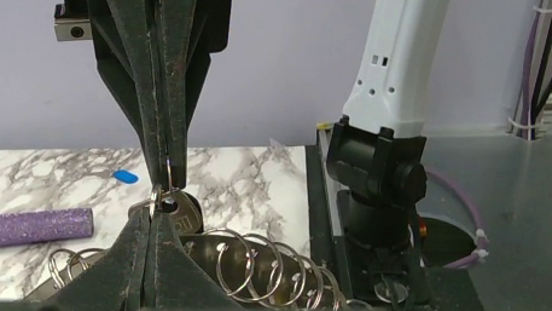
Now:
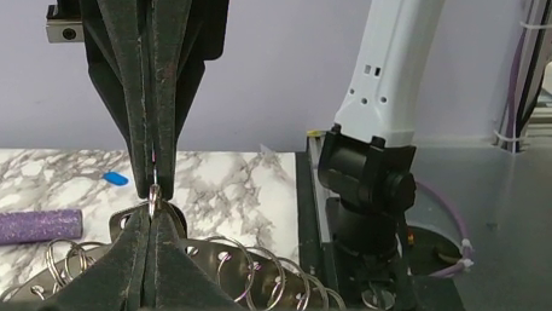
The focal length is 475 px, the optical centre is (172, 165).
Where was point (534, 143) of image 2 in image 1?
[550, 130]
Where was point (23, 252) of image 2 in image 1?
[35, 251]
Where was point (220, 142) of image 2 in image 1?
[230, 137]
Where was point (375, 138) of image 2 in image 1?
[383, 129]
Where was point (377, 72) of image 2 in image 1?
[384, 61]
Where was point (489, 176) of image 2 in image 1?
[504, 164]
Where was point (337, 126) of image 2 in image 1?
[345, 117]
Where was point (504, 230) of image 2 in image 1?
[520, 219]
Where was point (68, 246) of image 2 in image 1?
[76, 247]
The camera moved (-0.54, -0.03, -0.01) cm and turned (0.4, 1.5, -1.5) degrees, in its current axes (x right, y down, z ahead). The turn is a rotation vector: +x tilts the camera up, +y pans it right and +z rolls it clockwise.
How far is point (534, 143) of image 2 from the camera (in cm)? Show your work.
In image 1: (550, 130)
Lens distortion: too large to triangulate
Depth by eye: about 71.9 cm
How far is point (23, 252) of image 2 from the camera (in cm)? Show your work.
In image 1: (35, 251)
Lens distortion: small
Corrected for the turn = (35, 251) rotated by (-0.4, -1.5, 1.5) degrees = (19, 251)
Parallax in x = 19 - 23 = -4 px, too small to triangulate
Depth by eye: about 59.9 cm
